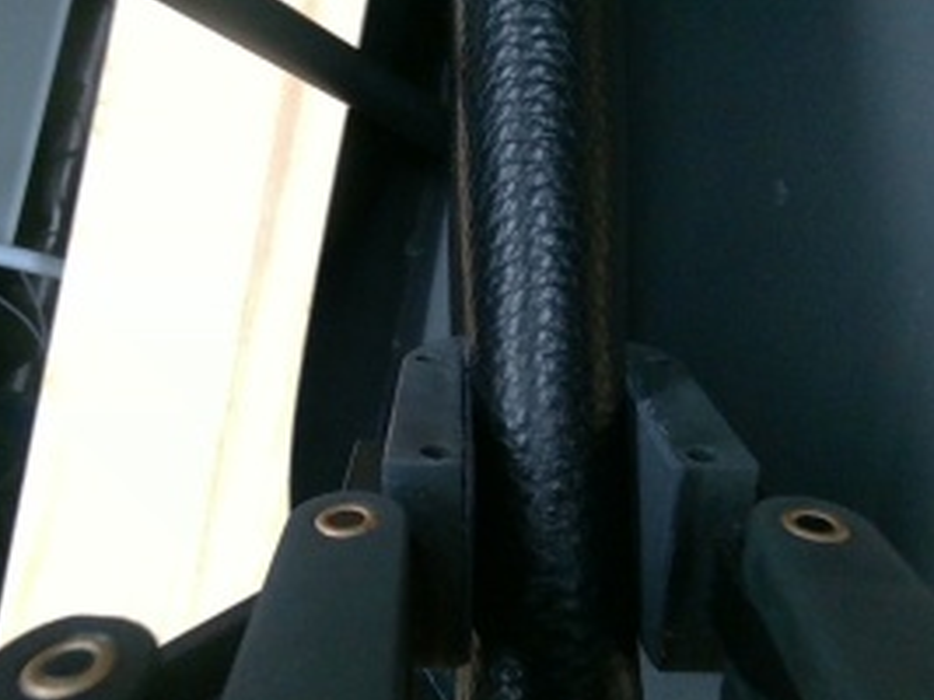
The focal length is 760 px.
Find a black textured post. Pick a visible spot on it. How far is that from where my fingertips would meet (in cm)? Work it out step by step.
Where the fingertips would meet: at (527, 411), depth ≈ 11.4 cm
Black textured post: at (550, 691), depth ≈ 8.5 cm
Forward = object depth - fingertip depth = 8.5 - 11.4 = -2.9 cm
Right of the fingertips ≈ 0.0 cm
Down from the fingertips ≈ 2.9 cm
Distance = sqrt(forward^2 + right^2 + down^2) = sqrt((-2.9)^2 + 0.0^2 + 2.9^2) = 4.1 cm
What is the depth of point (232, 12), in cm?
14.6
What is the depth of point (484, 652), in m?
0.09
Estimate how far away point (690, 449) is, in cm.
8.0
